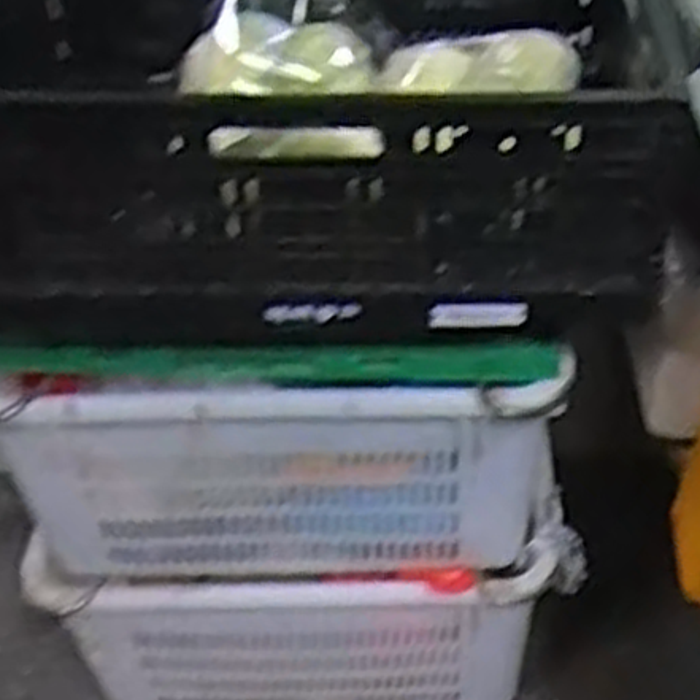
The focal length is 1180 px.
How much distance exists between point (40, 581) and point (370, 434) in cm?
40.9

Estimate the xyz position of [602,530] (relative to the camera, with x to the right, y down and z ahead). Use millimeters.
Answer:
(345, 247, 1583)

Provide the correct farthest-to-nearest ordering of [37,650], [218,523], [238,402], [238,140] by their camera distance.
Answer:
[37,650]
[218,523]
[238,402]
[238,140]

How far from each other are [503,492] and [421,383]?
0.18 metres

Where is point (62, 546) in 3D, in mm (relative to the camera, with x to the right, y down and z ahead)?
(-300, 207, 1253)

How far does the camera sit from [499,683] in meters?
1.43

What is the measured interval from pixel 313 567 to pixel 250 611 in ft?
0.33

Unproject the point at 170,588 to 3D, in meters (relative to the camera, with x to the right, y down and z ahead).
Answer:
(-0.197, 0.262, 1.301)

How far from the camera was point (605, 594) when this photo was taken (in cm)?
156.3

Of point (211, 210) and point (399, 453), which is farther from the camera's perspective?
point (399, 453)

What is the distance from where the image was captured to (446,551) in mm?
1254

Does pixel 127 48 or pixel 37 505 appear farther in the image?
pixel 127 48

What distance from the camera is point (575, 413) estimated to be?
63.26 inches

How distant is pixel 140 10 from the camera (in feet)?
4.27

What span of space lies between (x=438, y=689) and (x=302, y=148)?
2.472 feet

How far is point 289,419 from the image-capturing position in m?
1.13

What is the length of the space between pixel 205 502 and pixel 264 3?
502 millimetres

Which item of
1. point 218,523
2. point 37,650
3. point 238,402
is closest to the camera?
point 238,402

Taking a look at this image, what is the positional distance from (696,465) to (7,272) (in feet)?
2.09

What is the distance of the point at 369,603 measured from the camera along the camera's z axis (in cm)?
130.7

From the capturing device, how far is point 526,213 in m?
0.98

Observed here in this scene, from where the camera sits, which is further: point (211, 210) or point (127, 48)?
point (127, 48)

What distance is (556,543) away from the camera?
4.229 feet
